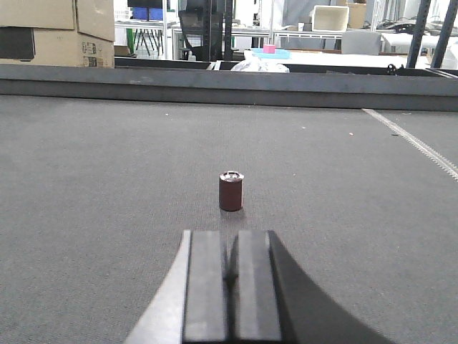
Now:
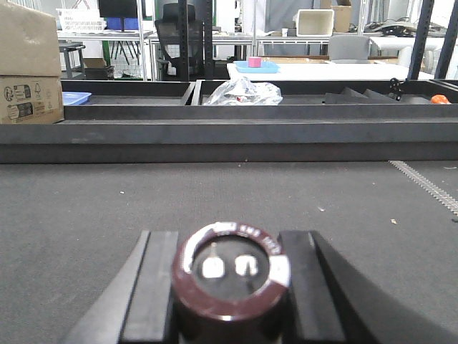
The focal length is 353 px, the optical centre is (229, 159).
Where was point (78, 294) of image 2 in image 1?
[147, 150]
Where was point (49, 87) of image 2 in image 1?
[107, 49]
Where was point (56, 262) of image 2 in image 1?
[131, 139]
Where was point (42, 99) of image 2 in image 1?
[102, 57]
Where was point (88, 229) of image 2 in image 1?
[147, 128]
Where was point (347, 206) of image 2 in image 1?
[322, 127]
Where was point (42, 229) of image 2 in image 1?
[117, 127]
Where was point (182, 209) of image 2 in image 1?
[207, 123]
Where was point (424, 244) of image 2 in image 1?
[368, 144]
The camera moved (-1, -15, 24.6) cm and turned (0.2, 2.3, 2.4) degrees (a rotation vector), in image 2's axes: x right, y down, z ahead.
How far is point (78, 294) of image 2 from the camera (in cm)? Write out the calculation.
Match in image 1: (147, 150)
Lens distortion: small
Corrected for the turn = (147, 150) rotated by (-0.2, -2.3, -2.4) degrees = (132, 155)
Shift in y = 155 - 294 = -139 px
Pixels from centre = 155 - 159 = -4 px
Depth = (focal length * move down - pixels from centre * move ahead) / shift = (353 * (-15) - (-4) * 24.6) / (-139) = (-5295 - (-98.4)) / (-139) = -5196.6 / (-139) = 37.4 cm
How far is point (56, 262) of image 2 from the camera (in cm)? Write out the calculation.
Match in image 1: (131, 139)
Lens distortion: small
Corrected for the turn = (131, 139) rotated by (-0.2, -2.3, -2.4) degrees = (115, 144)
Shift in y = 144 - 262 = -118 px
Pixels from centre = 144 - 159 = -15 px
Depth = (focal length * move down - pixels from centre * move ahead) / shift = (353 * (-15) - (-15) * 24.6) / (-118) = (-5295 - (-369)) / (-118) = -4926 / (-118) = 41.7 cm
